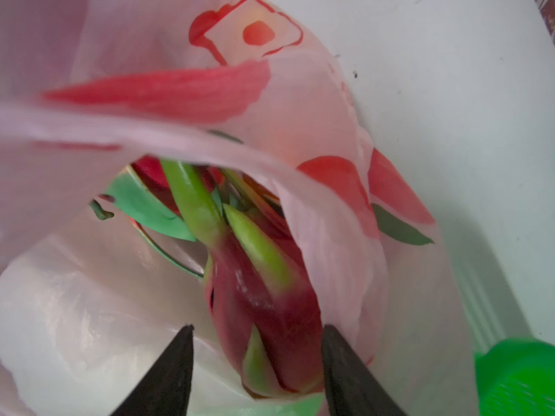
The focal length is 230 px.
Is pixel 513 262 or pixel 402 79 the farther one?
pixel 513 262

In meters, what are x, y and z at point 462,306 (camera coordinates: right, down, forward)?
(0.193, 0.096, 0.263)

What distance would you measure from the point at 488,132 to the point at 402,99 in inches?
4.48

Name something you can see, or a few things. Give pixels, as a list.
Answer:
- red dragon fruit (270, 306)

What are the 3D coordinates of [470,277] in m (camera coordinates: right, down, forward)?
(0.204, 0.069, 0.267)

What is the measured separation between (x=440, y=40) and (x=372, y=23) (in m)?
0.08

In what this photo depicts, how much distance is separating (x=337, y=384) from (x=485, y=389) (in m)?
0.12

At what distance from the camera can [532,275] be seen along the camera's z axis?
291 mm

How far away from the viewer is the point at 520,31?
11.56 inches

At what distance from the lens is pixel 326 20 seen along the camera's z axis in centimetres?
22.2

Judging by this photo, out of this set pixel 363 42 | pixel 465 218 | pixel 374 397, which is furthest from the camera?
pixel 465 218

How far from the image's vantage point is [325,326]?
95 millimetres

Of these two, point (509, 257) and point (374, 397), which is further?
point (509, 257)

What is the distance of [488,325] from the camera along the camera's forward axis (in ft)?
0.90

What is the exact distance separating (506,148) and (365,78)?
18.8 cm

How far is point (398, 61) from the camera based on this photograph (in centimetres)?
24.5

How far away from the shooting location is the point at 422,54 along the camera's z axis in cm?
25.4

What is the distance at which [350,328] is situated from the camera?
9.7cm
